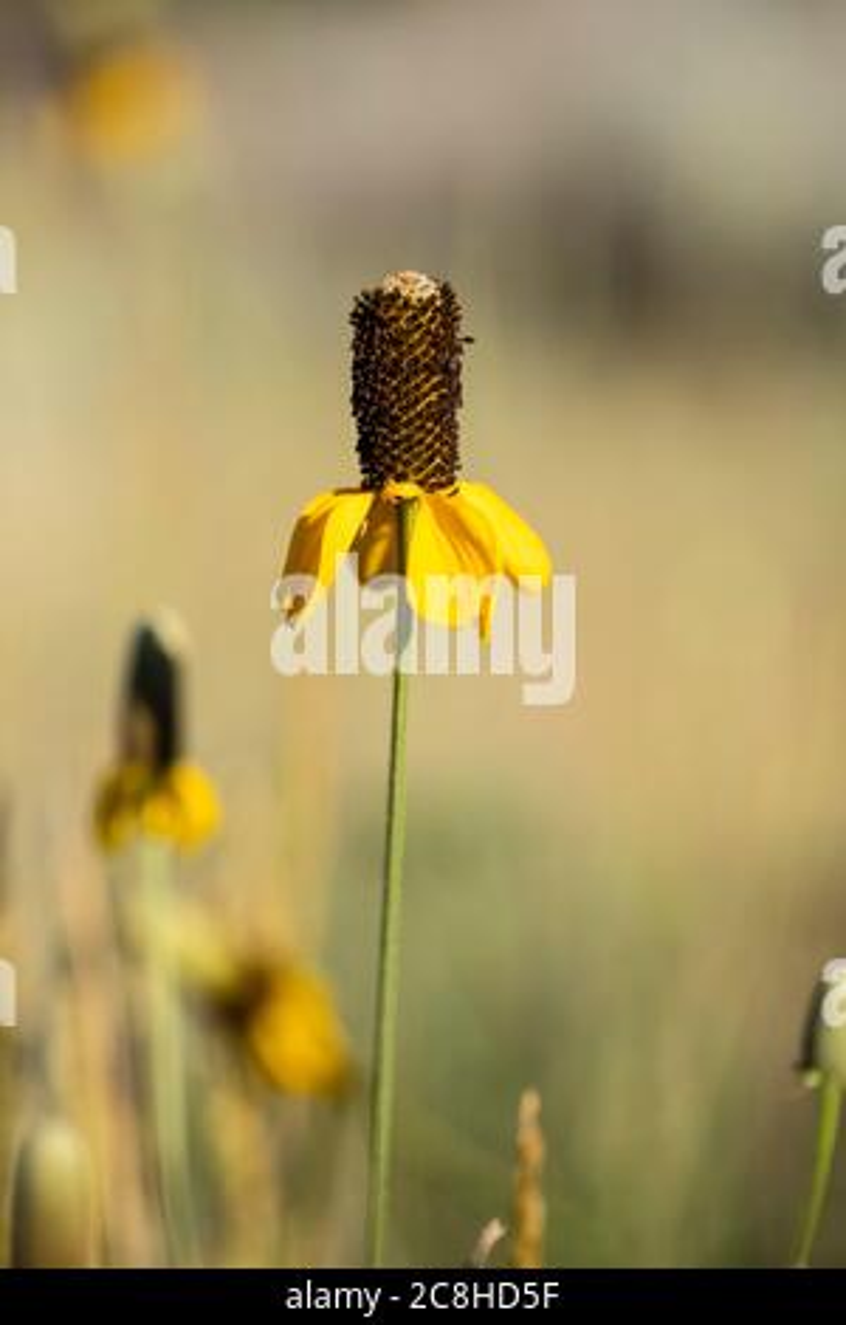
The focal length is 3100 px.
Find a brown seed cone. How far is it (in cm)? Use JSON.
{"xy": [407, 381], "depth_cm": 47.0}
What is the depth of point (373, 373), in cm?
47.3
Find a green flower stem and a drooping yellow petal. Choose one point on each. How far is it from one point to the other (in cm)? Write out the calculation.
Green flower stem: at (390, 931), depth ≈ 42.9 cm
Drooping yellow petal: at (449, 562), depth ≈ 44.9 cm
Gap in the image plane ≈ 5.2 cm
Depth gap = 44.9 − 42.9 = 2.0 cm
Distance = √(gap in the image plane² + depth gap²) = √(5.2² + 2.0²) = 5.6 cm
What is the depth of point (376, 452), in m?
0.466
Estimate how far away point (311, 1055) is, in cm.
59.1
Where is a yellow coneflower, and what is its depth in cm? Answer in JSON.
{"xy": [415, 469], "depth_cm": 46.3}
